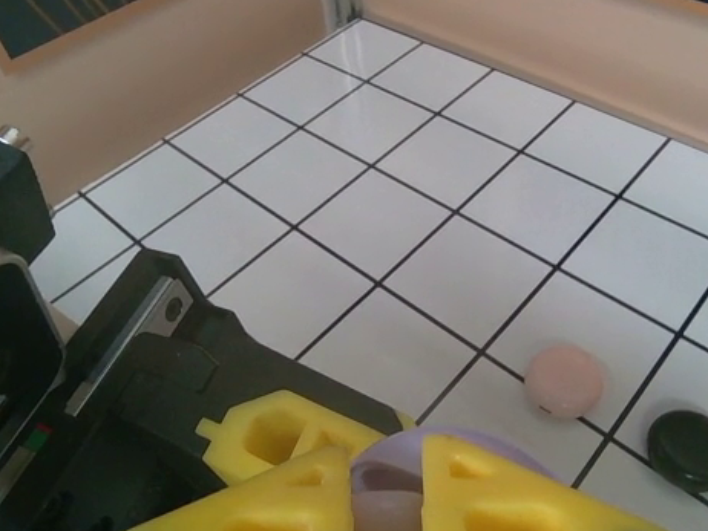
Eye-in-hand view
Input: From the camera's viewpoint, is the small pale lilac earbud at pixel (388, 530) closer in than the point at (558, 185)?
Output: yes
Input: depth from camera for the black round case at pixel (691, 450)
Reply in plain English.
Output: Its depth is about 35.1 centimetres.
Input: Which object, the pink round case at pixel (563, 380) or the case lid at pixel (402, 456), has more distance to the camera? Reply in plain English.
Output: the pink round case
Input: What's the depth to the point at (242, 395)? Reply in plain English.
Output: About 12.2 centimetres.
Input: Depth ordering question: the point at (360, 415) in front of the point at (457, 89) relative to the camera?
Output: yes
